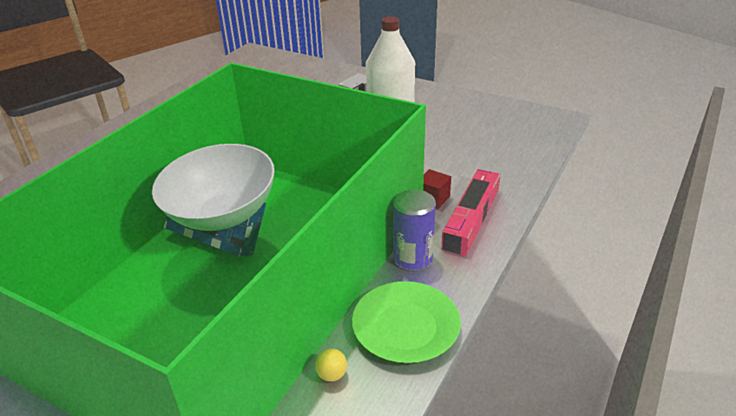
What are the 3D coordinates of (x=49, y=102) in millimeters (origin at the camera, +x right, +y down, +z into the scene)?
(-1178, -390, 2255)

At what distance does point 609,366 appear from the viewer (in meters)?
1.790

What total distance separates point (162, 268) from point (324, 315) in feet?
1.066

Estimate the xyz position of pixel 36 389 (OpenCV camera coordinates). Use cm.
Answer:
(-44.0, 24.1, 80.7)

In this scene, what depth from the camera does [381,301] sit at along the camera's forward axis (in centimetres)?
92.9

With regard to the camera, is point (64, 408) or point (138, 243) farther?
point (138, 243)

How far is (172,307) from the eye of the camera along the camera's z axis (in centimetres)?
94.0

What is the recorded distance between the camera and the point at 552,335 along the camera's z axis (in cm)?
188.7

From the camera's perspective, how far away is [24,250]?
0.855 m

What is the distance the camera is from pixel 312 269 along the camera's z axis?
0.783 metres

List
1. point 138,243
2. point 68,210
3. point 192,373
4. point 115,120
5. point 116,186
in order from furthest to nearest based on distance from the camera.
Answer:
point 115,120 > point 138,243 > point 116,186 > point 68,210 > point 192,373

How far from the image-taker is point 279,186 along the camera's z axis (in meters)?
1.194

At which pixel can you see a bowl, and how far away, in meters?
(214, 186), 1.012 meters

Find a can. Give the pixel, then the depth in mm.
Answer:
(413, 229), 940 mm

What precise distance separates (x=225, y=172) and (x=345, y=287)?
29.6cm

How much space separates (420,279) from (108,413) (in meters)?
0.488

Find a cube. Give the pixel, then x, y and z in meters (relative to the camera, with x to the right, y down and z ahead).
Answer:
(437, 186), at (0.127, -0.038, 1.103)

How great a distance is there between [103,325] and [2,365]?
13.9cm

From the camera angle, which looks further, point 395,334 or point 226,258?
point 226,258

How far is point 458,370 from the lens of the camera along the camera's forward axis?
5.876 feet

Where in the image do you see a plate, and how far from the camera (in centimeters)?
(406, 321), 90.3 centimeters
